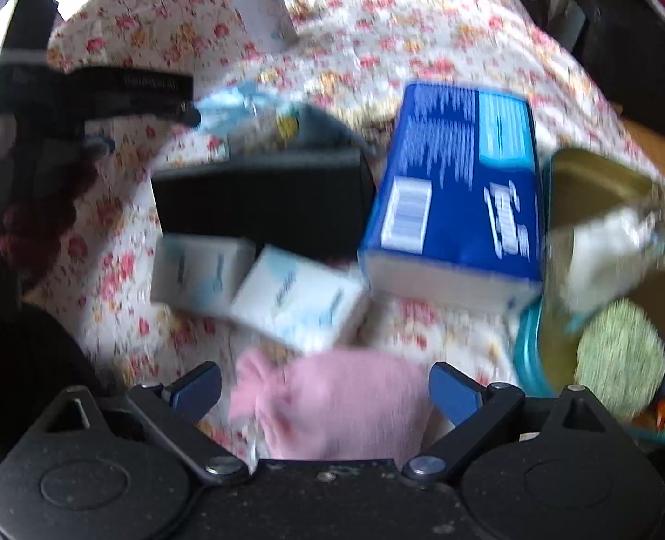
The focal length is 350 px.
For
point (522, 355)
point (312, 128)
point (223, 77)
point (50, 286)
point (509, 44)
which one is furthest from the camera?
point (223, 77)

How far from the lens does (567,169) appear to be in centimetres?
22.7

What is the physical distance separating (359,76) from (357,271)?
0.236 m

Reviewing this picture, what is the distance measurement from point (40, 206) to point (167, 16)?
1.214ft

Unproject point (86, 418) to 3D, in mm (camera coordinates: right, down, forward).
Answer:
(-58, 34, 61)

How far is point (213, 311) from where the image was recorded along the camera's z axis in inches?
8.27

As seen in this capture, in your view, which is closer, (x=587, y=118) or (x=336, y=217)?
(x=336, y=217)

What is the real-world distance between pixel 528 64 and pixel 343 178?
1.031 ft

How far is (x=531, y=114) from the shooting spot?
20.0cm

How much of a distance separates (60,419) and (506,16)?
56.5 cm

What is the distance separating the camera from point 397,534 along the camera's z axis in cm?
3.9

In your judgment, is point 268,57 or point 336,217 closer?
point 336,217

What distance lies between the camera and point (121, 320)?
0.256 metres

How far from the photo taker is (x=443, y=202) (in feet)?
0.564

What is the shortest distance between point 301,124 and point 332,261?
3.67 inches

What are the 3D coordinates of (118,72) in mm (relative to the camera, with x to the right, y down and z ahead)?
(-113, -106, 137)

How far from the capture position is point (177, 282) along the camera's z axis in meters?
0.221

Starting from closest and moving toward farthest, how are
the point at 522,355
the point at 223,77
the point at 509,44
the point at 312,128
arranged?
the point at 522,355 → the point at 312,128 → the point at 509,44 → the point at 223,77

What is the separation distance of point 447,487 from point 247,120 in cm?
25.7

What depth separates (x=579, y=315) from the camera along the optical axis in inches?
6.82

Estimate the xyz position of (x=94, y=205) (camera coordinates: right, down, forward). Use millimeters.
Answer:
(-254, -71, 306)

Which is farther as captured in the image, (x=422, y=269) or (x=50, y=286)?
(x=50, y=286)

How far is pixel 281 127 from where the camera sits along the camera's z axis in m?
0.202
